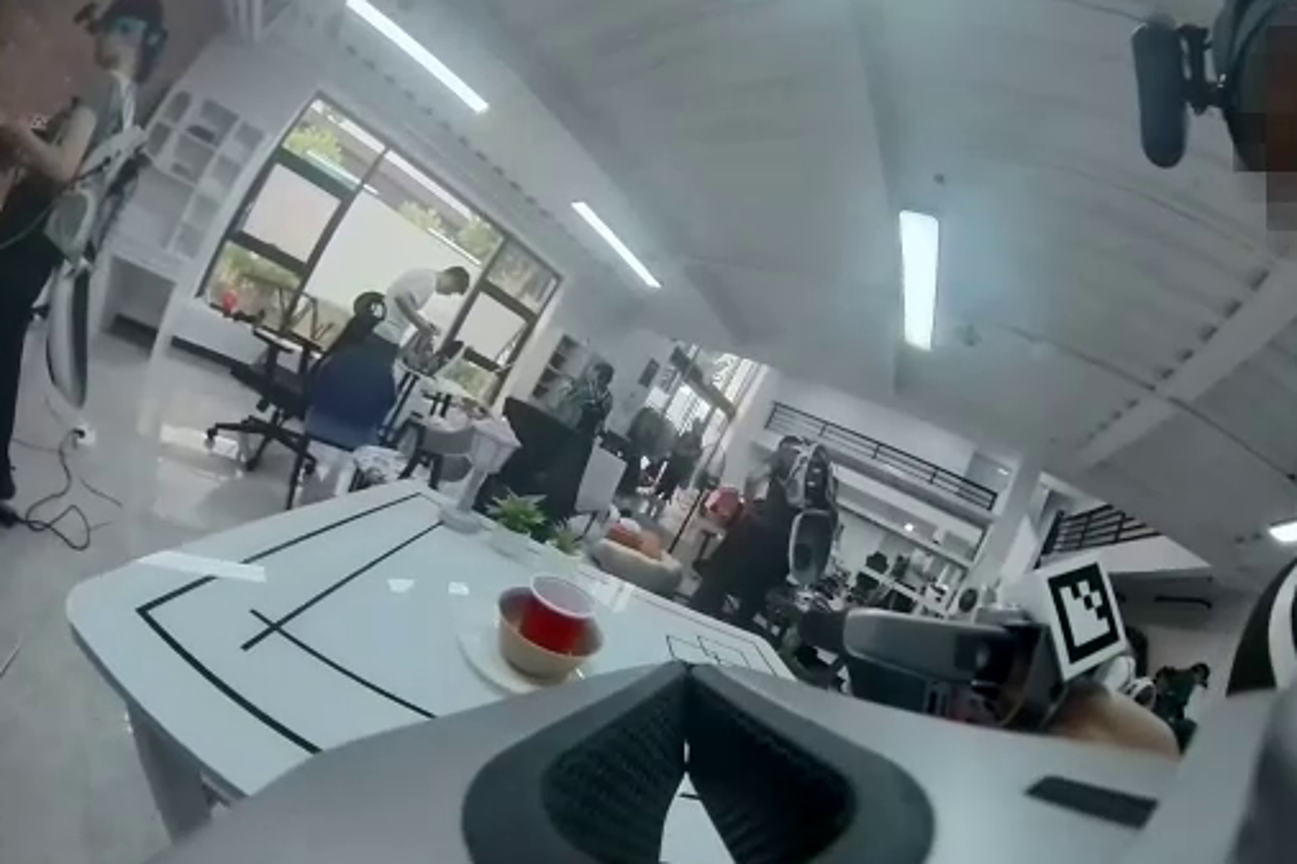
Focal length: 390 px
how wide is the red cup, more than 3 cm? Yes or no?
yes

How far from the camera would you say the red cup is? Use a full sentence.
In camera coordinates, the red cup has a depth of 35.7 cm.

